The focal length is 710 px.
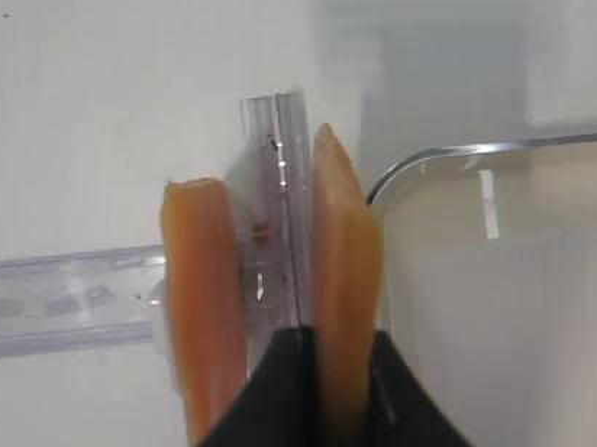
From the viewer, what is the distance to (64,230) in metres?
0.262

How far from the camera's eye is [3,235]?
0.263 metres

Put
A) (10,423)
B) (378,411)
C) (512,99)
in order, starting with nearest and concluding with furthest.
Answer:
(378,411) → (512,99) → (10,423)

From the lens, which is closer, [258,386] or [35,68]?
[258,386]

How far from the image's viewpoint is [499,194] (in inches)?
10.14

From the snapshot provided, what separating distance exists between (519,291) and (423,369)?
4.6cm

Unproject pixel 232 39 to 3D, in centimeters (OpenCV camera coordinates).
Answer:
(-2.3, -6.5, 24.9)

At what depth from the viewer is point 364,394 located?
9.6cm

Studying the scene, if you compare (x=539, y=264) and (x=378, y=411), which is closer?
(x=378, y=411)

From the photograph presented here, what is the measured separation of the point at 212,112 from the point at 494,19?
0.105 metres

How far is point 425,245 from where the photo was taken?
261 mm

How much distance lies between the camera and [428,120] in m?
0.252

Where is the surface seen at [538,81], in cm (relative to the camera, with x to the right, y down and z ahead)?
(8.5, -5.1, 24.9)

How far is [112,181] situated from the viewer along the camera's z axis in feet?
0.848

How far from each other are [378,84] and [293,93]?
0.031 metres

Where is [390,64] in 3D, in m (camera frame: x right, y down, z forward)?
(0.033, -0.057, 0.249)

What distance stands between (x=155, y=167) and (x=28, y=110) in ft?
0.159

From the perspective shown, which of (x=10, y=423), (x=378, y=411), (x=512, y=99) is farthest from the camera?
(x=10, y=423)

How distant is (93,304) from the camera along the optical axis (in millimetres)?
266

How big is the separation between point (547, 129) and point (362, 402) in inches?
7.30

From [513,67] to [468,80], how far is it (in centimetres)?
1.6

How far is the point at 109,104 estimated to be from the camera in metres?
0.254
